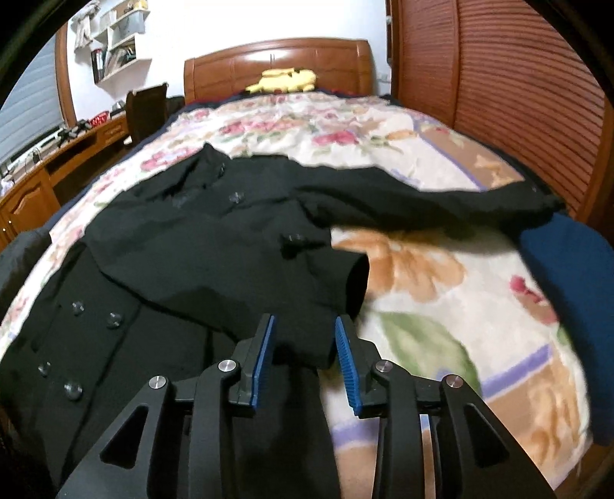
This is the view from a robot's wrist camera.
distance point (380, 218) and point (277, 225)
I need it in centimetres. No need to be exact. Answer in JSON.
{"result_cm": 11}
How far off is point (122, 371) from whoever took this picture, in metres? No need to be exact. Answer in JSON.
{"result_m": 0.13}
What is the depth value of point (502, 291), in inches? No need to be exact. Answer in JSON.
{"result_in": 8}
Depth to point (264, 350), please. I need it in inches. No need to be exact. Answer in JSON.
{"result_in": 3}
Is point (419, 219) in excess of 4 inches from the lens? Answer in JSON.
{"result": true}
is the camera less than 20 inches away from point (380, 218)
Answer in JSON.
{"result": true}
